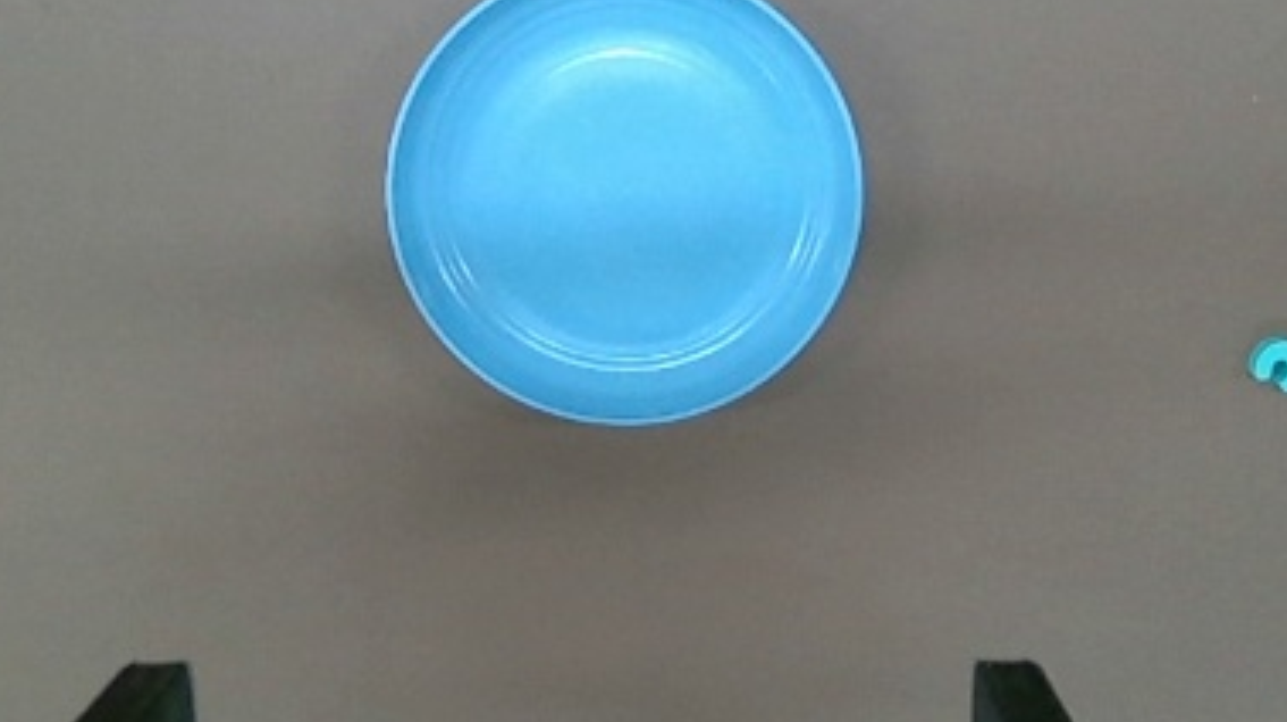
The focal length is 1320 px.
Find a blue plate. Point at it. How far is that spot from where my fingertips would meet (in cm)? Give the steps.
Where the fingertips would meet: at (588, 691), depth ≈ 16.4 cm
Blue plate: at (628, 175), depth ≈ 56.4 cm
Forward = object depth - fingertip depth = 56.4 - 16.4 = 40.0 cm
Right of the fingertips ≈ -0.8 cm
Down from the fingertips ≈ -6.9 cm
Total distance = √(forward² + right² + down²) = √(40.0² + (-0.8)² + (-6.9)²) = 40.6 cm
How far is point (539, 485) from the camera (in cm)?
59.4
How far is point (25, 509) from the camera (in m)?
0.59
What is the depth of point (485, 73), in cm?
55.2
